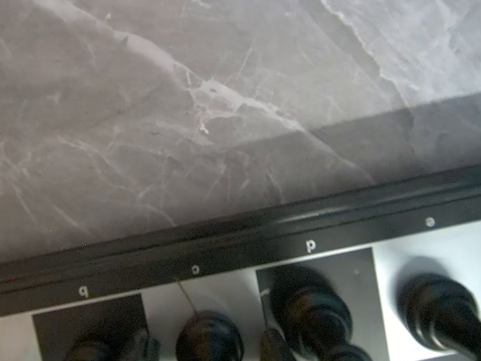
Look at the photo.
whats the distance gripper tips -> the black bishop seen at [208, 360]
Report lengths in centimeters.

Approximately 0.7 centimeters

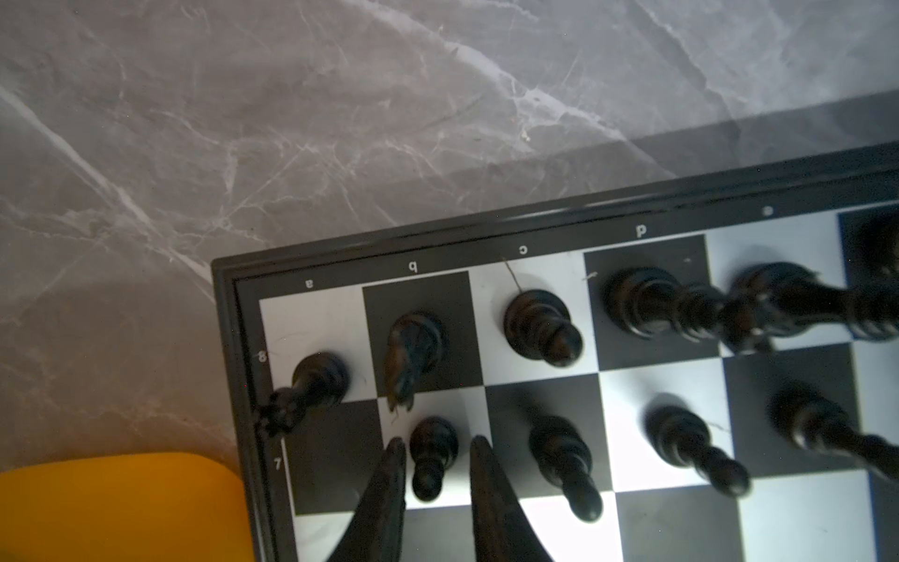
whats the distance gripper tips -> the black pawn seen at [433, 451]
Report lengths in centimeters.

Approximately 0.2 centimeters

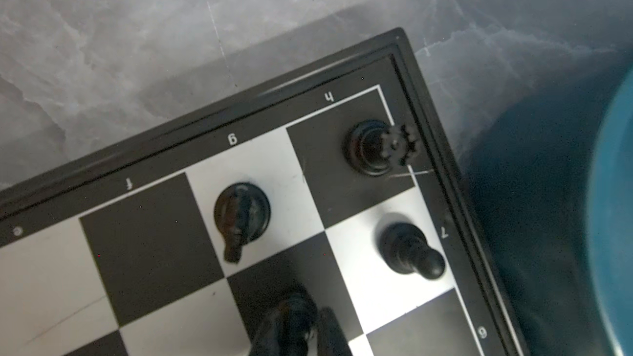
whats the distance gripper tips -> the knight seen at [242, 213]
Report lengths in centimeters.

Approximately 3.9 centimeters

